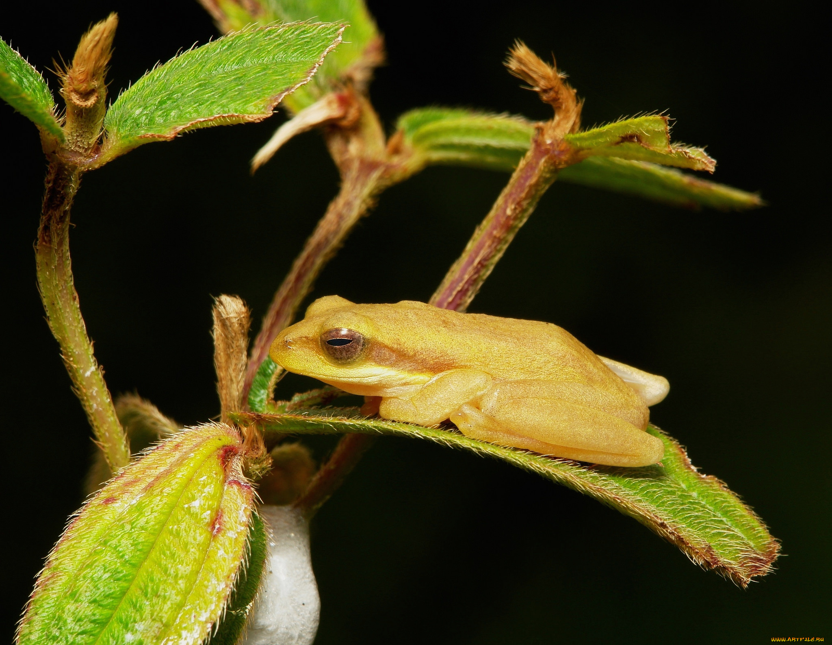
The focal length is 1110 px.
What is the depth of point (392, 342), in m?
0.076
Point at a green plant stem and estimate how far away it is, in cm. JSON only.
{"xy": [462, 278], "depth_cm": 7.3}
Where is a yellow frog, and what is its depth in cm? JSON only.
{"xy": [479, 376], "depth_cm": 7.6}
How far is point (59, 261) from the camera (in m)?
0.060
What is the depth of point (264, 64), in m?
0.061
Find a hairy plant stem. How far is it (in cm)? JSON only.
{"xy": [71, 312], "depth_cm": 6.2}
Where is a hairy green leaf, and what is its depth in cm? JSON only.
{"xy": [619, 489], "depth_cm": 6.1}
